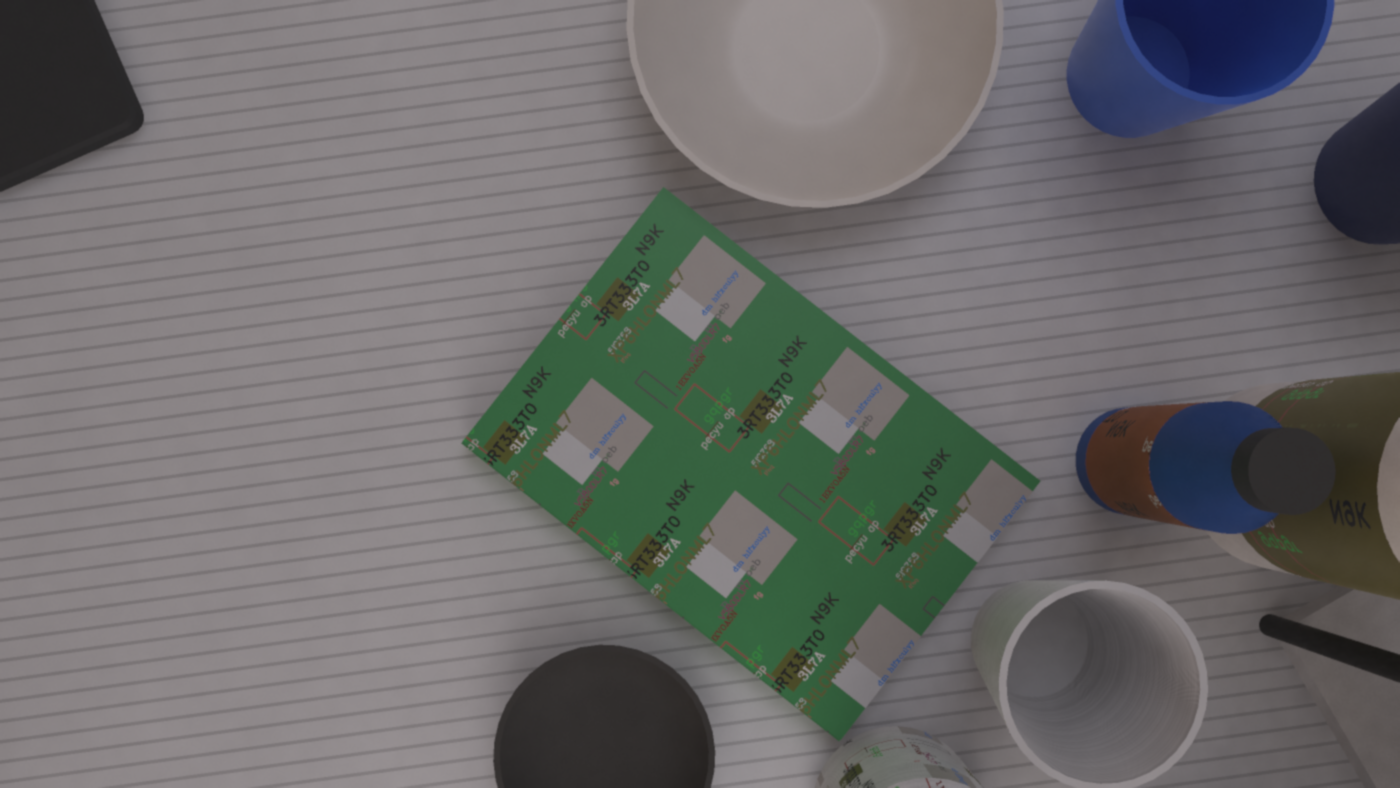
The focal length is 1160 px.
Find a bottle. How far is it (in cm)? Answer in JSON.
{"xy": [1202, 465], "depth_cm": 42.8}
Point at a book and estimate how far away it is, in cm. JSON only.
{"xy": [751, 463], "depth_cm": 53.4}
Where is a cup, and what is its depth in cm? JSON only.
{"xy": [1092, 678], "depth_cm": 53.0}
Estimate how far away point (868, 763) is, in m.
0.496
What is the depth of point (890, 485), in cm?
53.4
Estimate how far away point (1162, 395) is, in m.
0.552
